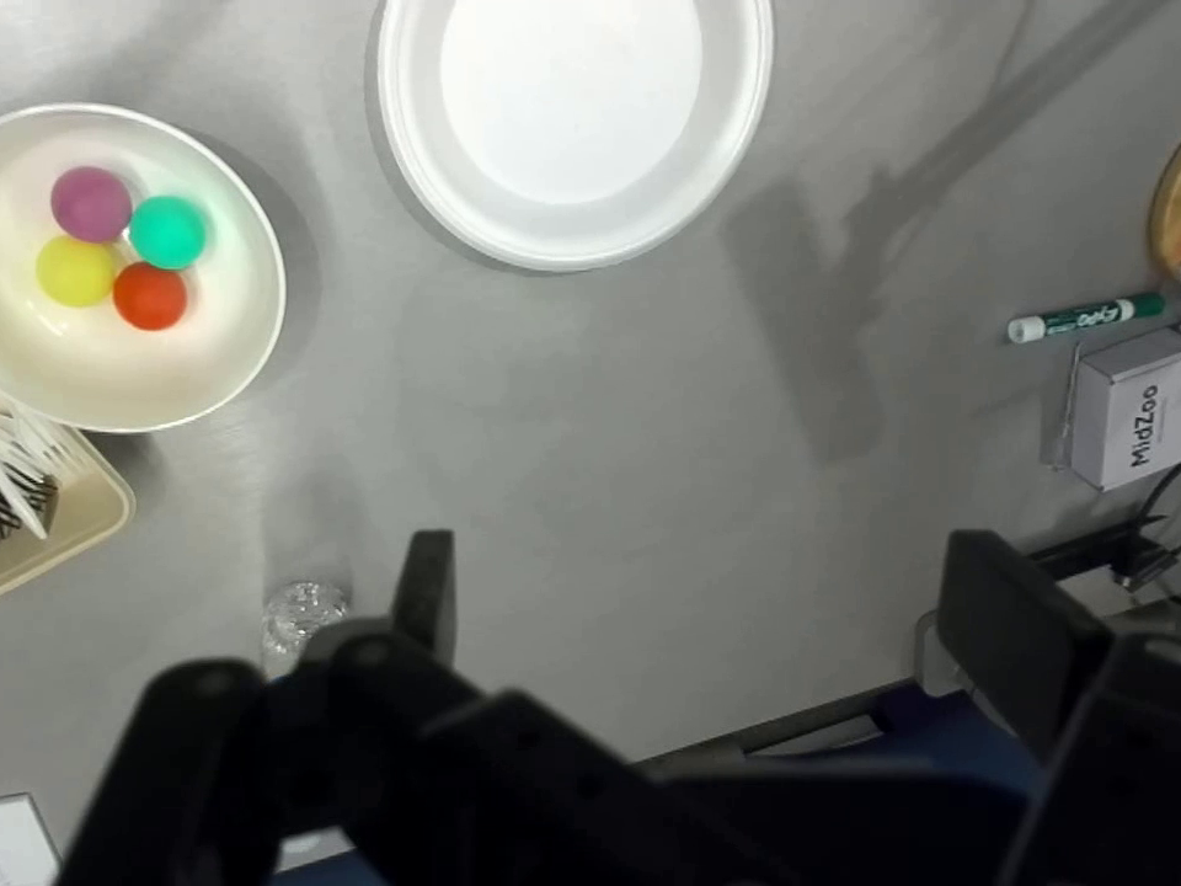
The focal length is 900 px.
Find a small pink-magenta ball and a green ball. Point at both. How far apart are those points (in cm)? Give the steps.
Small pink-magenta ball: pixel (91, 203), depth ≈ 46.9 cm
Green ball: pixel (167, 233), depth ≈ 48.0 cm
Gap across the image ≈ 3.8 cm
Depth gap = 48.0 - 46.9 = 1.1 cm
Distance = √(gap across the image² + depth gap²) = √(3.8² + 1.1²) = 4.0 cm
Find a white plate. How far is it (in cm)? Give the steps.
Position in the image: (578, 99)
Edge pixels: (384, 136), (753, 136)
Size in the image = 753 - 384 = 369 px
Actual size ≈ 21.7 cm
Distance = focal length × actual size / size in the image = 900 × 21.7 / 369 = 52.9 cm
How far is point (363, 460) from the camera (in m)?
0.62
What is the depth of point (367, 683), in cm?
11.0
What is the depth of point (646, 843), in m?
0.08
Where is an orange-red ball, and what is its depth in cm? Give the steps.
Position in the image: (149, 295)
Edge pixels: (113, 287), (185, 308)
Size in the image = √((185 - 113)² + (308 - 287)²) = 75 px
Actual size ≈ 4.0 cm
Distance = focal length × actual size / size in the image = 900 × 4.0 / 75 = 48.0 cm
